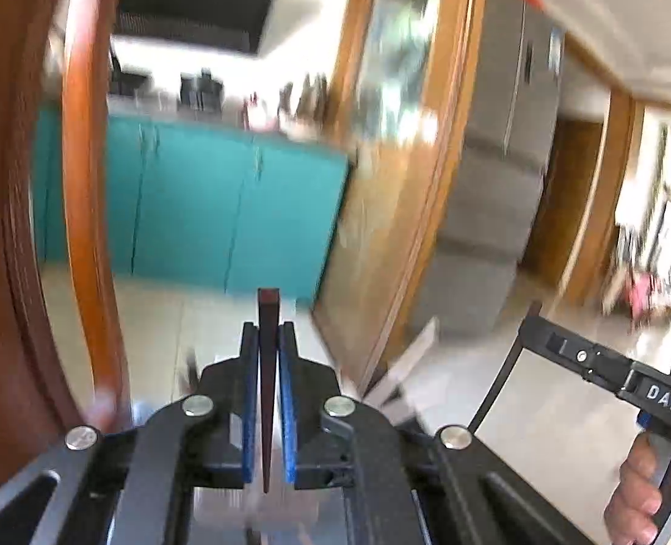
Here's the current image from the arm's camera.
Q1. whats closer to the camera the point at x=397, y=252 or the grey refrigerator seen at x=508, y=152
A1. point at x=397, y=252

